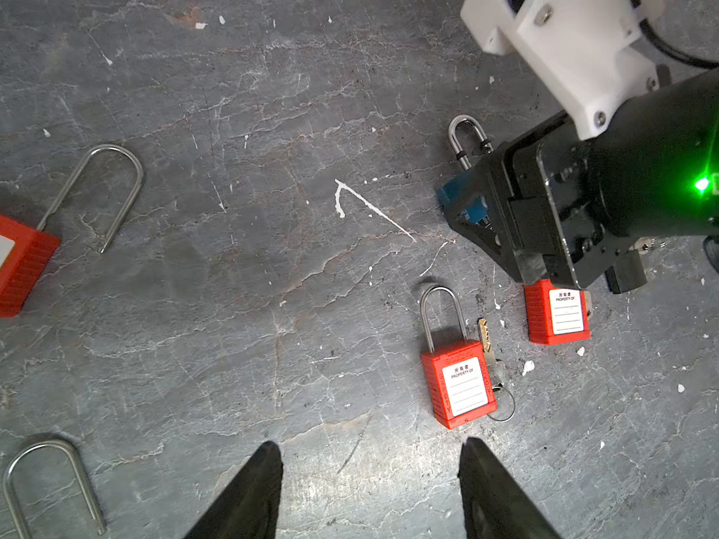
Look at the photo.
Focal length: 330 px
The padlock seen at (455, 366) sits 13.6 centimeters from the gripper's fingertips.
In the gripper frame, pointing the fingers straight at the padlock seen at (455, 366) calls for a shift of 5.8 centimeters to the right and 5.9 centimeters down.
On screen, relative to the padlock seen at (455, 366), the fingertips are lower.
